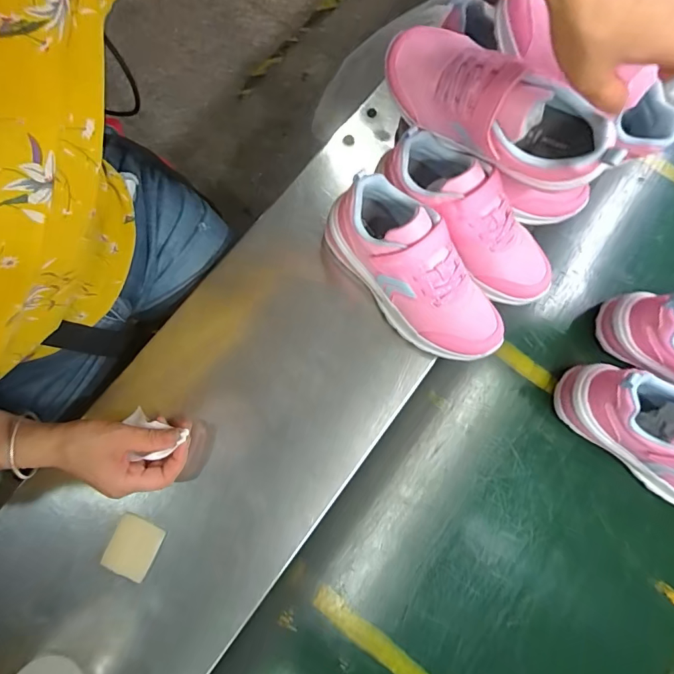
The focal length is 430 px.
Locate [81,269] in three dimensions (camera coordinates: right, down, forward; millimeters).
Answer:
(-201, -53, 315)

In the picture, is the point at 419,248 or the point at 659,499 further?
the point at 659,499

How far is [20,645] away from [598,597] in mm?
621

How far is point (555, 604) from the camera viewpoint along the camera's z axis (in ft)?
1.679

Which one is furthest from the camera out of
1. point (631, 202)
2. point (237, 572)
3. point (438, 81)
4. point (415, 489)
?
point (631, 202)

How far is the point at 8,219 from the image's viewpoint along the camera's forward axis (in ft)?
0.698

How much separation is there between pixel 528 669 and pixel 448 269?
43.4cm

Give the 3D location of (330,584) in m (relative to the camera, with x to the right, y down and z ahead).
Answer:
(-0.011, 0.271, 0.487)

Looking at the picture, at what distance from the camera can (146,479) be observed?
405mm

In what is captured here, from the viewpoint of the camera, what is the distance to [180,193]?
52.0cm

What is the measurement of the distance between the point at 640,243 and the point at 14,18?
27.41 inches

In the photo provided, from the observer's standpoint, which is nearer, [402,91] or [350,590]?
[402,91]

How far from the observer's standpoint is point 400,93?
445mm

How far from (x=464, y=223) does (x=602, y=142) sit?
0.425 ft

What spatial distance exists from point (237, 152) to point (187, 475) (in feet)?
3.956

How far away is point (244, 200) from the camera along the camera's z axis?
1360 millimetres

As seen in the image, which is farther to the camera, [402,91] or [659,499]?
[659,499]

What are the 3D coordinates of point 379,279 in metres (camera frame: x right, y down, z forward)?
(0.043, -0.063, 0.472)

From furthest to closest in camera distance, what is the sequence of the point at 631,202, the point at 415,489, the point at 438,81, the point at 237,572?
the point at 631,202
the point at 415,489
the point at 237,572
the point at 438,81

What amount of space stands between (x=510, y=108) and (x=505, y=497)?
407mm

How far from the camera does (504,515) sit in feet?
1.690

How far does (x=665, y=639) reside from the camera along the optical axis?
0.520 meters

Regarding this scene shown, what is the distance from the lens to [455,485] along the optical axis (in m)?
0.520
